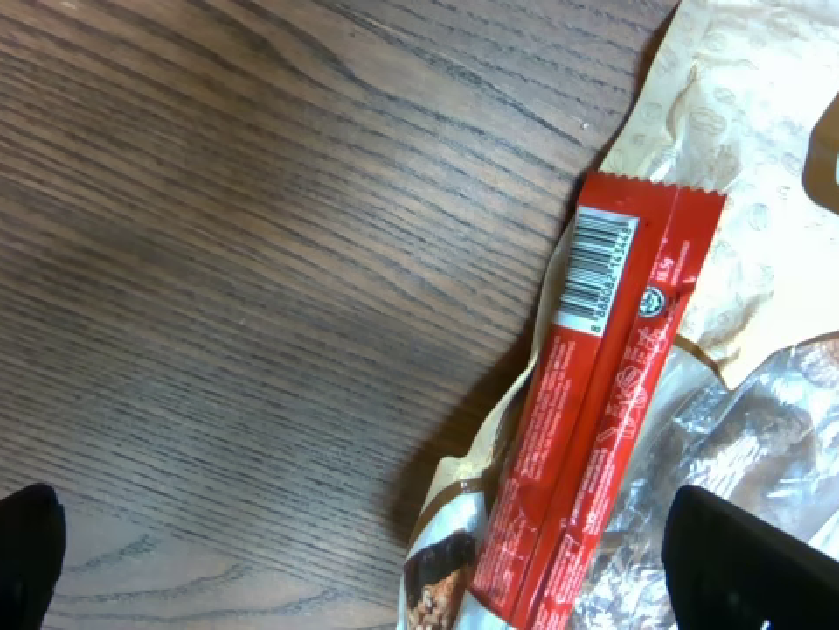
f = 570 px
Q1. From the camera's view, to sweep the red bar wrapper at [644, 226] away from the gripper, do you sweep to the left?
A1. No.

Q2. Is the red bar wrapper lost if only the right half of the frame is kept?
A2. No.

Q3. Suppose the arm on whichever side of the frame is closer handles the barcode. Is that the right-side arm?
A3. Yes.

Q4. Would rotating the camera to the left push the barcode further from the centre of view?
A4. Yes.

